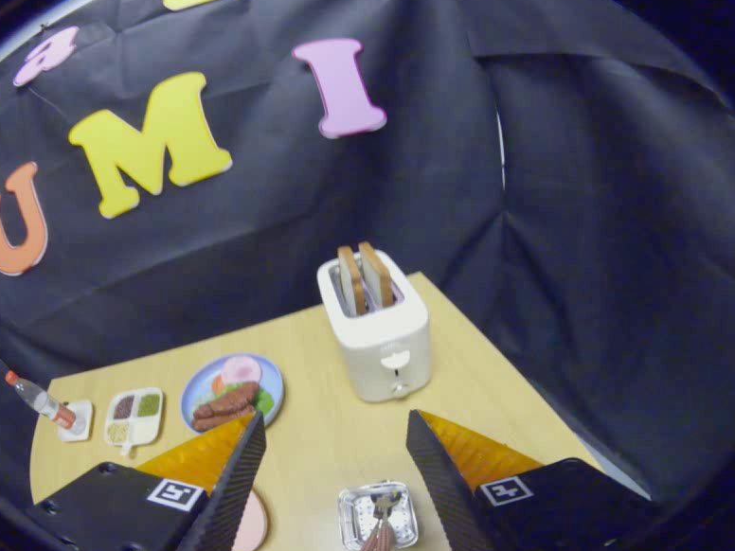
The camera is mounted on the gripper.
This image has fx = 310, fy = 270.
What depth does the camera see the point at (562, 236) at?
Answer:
650 millimeters.
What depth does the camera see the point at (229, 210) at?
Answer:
631 millimeters.
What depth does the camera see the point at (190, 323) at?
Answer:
693 millimeters.
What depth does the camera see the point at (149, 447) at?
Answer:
343 millimeters.
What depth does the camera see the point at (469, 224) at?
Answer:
811 millimeters.
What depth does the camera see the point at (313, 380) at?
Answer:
484 millimeters.
